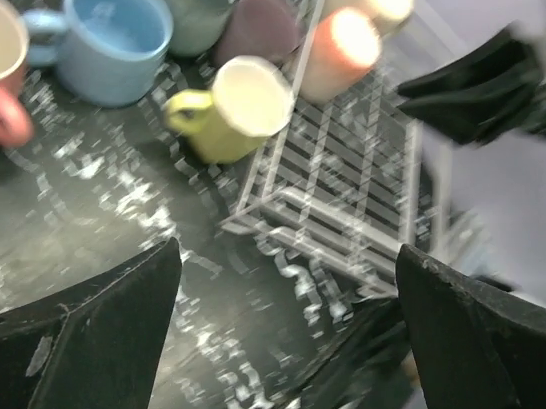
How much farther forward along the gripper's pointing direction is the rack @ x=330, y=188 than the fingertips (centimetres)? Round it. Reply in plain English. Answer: Counting only the direction the gripper points, the rack @ x=330, y=188 is ahead of the jaw tips by 30 centimetres.
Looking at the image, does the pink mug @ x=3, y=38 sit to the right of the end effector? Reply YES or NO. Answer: NO
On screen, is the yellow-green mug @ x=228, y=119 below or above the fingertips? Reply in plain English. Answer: In the image, the yellow-green mug @ x=228, y=119 is above the fingertips.
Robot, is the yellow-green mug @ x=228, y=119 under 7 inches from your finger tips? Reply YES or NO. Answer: NO
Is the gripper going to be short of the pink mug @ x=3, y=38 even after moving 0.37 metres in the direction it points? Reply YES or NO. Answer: NO
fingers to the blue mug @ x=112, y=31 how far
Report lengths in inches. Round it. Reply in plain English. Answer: The separation between the fingertips and the blue mug @ x=112, y=31 measures 14 inches.
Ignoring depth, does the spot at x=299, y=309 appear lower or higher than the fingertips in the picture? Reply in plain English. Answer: The spot at x=299, y=309 is lower in the picture.
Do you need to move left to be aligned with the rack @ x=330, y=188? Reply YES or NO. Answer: NO
